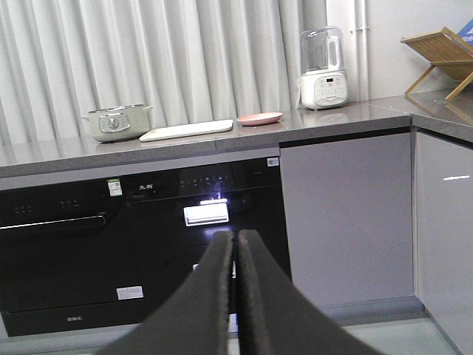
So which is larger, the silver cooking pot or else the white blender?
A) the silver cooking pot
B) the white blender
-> B)
